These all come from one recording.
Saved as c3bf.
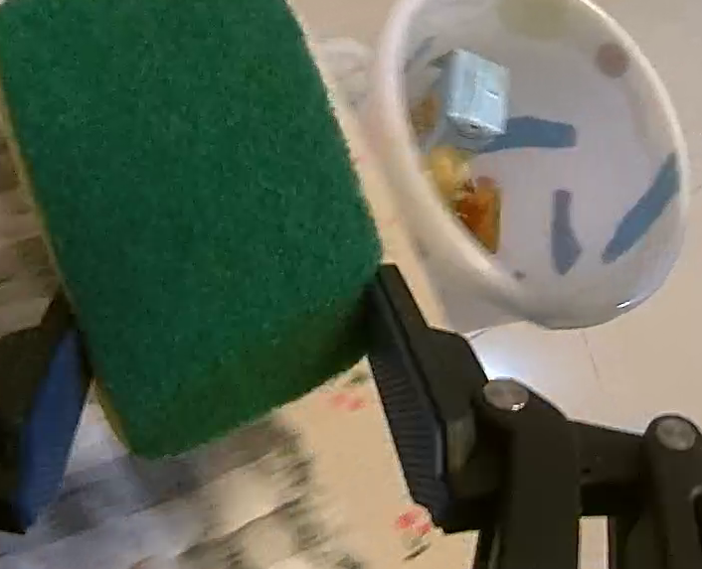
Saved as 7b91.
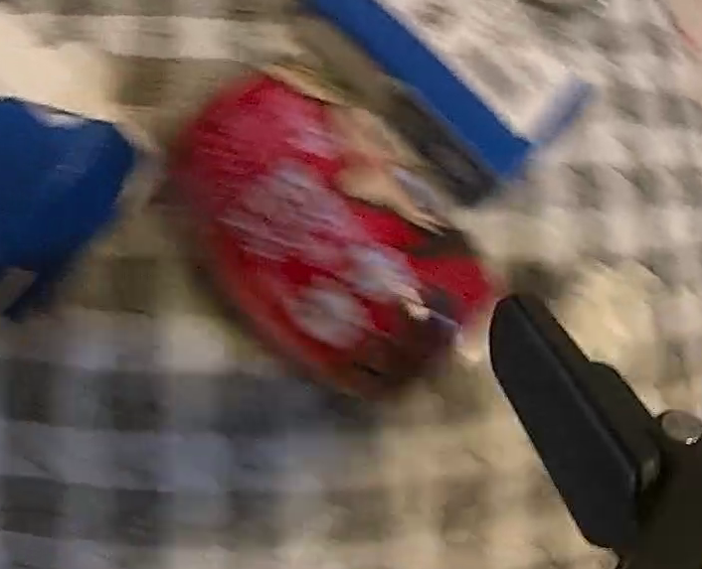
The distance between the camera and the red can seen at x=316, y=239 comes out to 13.5 cm.
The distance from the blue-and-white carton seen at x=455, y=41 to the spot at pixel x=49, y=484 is 17.8 cm.
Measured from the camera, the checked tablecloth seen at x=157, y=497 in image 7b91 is 15.7 cm away.
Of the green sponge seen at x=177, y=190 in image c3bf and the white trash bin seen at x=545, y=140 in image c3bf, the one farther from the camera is the white trash bin.
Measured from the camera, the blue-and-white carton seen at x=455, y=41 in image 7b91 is 17.9 cm away.
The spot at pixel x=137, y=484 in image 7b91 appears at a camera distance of 15.6 cm.
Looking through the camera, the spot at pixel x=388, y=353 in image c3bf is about 10.5 cm away.
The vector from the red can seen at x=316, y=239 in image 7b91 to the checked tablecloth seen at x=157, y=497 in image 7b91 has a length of 8.6 cm.
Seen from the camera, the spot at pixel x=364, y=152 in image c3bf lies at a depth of 21.4 cm.
